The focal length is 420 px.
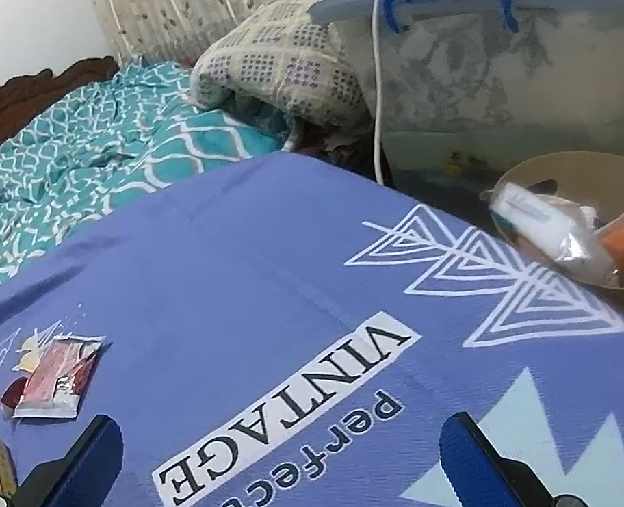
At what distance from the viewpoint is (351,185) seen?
429mm

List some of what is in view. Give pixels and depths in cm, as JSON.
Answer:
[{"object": "beige trash bin", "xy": [616, 234], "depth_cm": 28.6}]

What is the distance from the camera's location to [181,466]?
0.674 ft

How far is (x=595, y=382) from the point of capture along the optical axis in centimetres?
17.2

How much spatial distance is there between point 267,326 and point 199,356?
2.07 inches

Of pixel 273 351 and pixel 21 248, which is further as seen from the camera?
pixel 21 248

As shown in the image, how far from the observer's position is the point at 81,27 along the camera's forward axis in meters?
1.931

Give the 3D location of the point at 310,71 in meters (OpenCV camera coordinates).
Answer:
(0.001, -0.282, 0.612)

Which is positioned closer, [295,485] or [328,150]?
[295,485]

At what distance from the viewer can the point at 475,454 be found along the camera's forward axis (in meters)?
0.088

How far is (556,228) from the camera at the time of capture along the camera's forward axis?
251mm

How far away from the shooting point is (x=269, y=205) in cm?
44.4

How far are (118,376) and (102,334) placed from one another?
0.251 feet

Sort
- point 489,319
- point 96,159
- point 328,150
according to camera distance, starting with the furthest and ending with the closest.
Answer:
point 96,159 → point 328,150 → point 489,319

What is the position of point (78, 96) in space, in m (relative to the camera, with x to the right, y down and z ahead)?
(-1.193, -0.870, 1.872)

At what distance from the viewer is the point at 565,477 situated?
0.142m

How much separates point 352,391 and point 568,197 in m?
0.343

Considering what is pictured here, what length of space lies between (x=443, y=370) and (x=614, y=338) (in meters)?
0.101
